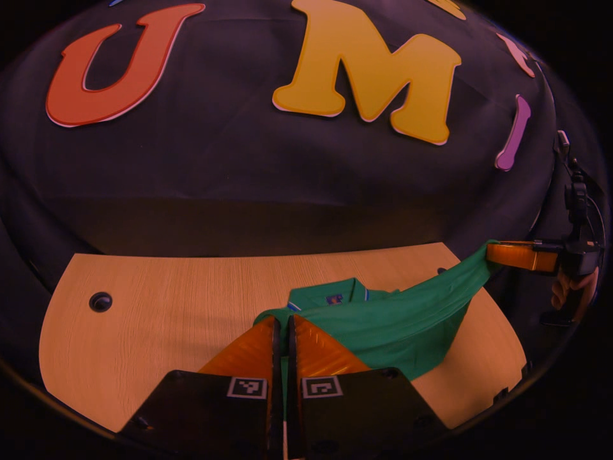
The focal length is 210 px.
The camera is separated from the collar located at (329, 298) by 38.5 centimeters.
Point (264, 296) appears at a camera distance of 36.5 centimeters.
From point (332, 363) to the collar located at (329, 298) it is 32.0 centimeters.
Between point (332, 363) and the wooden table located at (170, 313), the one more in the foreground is point (332, 363).
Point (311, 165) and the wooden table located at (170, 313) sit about 37.3 centimeters from each other.
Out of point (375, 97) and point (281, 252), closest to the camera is point (375, 97).
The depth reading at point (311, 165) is 29.0 centimeters.
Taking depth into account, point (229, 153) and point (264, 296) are 28.9 centimeters apart.
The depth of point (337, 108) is 23.8 centimeters.
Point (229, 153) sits 24.2 centimeters from the camera.
